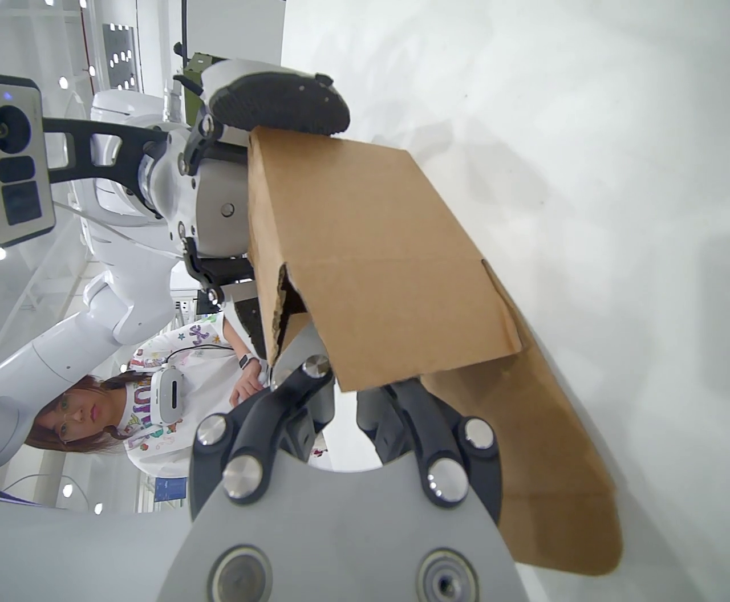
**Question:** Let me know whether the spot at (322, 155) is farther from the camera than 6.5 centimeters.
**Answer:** yep

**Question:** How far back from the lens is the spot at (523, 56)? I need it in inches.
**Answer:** about 3.4 inches

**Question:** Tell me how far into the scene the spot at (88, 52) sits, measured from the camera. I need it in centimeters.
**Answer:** about 440.0 centimeters

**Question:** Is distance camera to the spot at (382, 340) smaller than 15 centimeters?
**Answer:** yep

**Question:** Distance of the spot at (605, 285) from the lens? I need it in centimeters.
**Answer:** about 7.3 centimeters

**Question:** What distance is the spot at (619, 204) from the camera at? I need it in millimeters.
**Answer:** about 68 millimeters

